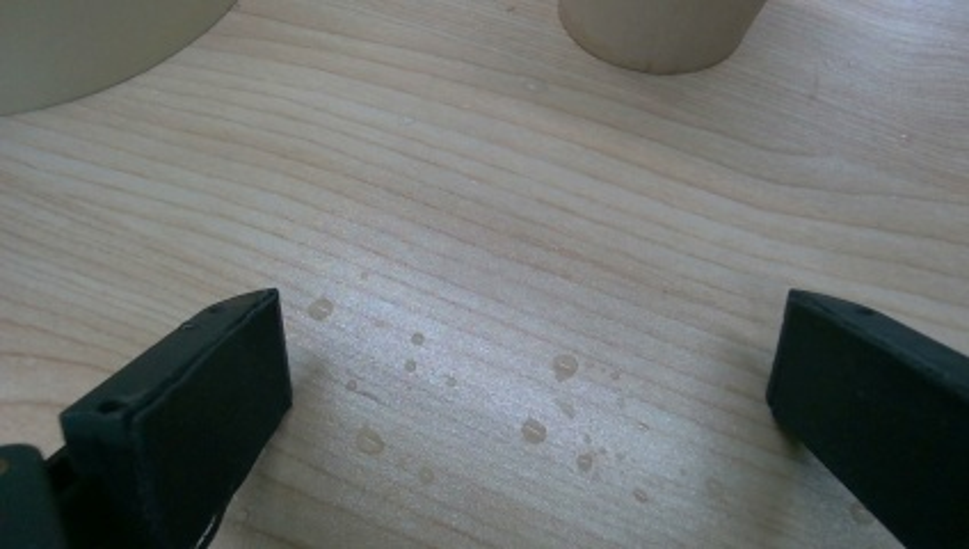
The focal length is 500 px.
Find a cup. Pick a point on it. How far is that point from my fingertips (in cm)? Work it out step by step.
Where the fingertips would meet: pixel (522, 303), depth ≈ 11.2 cm
Cup: pixel (661, 37), depth ≈ 12.5 cm
Forward = object depth - fingertip depth = 12.5 - 11.2 = 1.3 cm
Right of the fingertips ≈ 3.6 cm
Down from the fingertips ≈ -6.7 cm
Total distance = √(forward² + right² + down²) = √(1.3² + 3.6² + (-6.7)²) = 7.7 cm
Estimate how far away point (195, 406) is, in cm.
6.0
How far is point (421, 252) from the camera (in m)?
0.112
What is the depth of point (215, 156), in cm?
12.4
